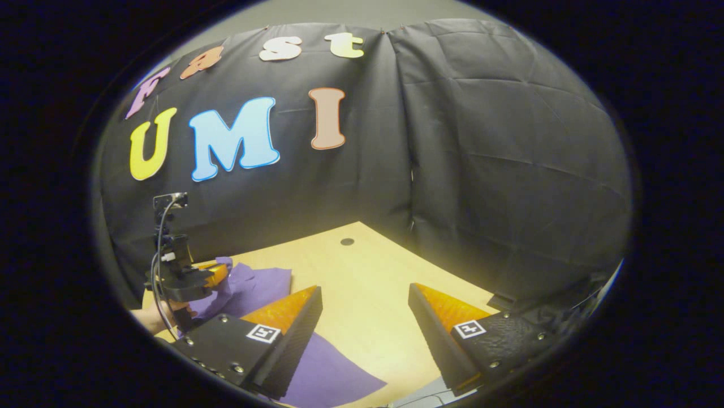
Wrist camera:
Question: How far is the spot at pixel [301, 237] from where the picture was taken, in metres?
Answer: 0.731

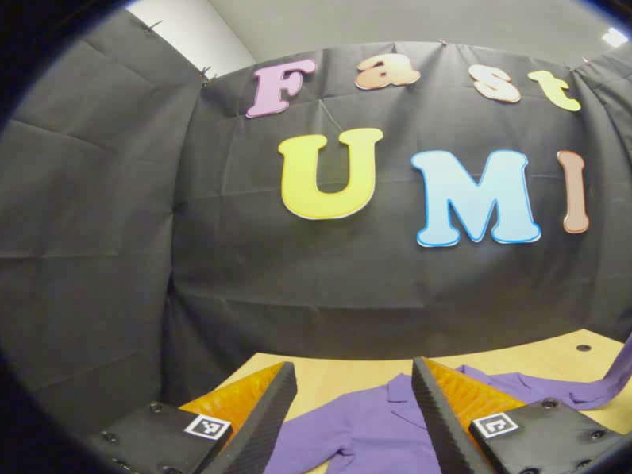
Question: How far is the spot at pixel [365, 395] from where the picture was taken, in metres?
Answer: 0.458

